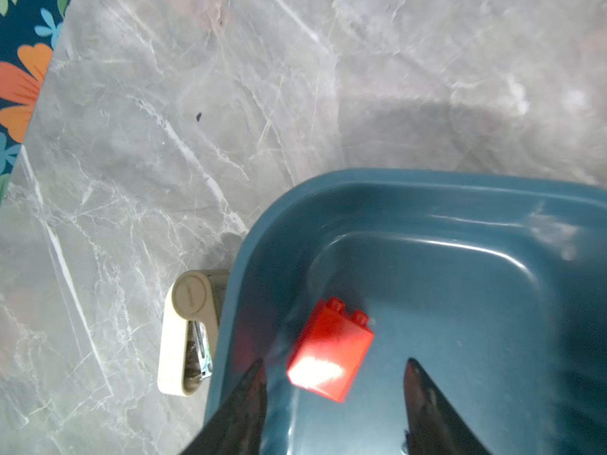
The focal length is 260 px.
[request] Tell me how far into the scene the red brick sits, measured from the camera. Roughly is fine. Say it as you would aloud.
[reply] twelve centimetres
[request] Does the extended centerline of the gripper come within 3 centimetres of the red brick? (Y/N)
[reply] Y
